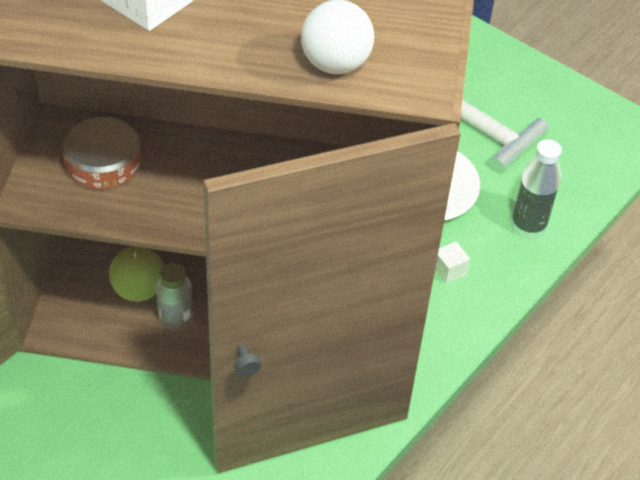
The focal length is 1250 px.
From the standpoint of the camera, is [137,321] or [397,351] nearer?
[397,351]

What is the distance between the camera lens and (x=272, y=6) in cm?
122.5

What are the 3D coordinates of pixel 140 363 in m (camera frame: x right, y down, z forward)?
(-0.219, 0.151, 1.530)

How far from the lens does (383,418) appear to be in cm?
148.0

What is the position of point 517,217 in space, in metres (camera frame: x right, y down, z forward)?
(0.265, -0.030, 1.678)

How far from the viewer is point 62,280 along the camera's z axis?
5.265 ft

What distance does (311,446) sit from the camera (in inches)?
57.92

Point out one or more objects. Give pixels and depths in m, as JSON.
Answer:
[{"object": "cube", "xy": [452, 262], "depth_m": 1.621}, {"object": "can", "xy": [101, 152], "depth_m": 1.373}]

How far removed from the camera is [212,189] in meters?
1.07

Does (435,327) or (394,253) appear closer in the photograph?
(394,253)

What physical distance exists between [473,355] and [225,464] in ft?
1.14

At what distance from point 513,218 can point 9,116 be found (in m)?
0.69

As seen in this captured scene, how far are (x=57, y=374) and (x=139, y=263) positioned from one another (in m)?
0.17

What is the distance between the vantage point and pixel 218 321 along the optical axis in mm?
1216

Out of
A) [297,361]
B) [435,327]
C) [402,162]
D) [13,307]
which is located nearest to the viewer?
[402,162]

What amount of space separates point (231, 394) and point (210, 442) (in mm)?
170

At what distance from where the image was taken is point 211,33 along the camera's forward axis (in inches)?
47.08

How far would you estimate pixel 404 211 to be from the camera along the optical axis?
3.890 ft
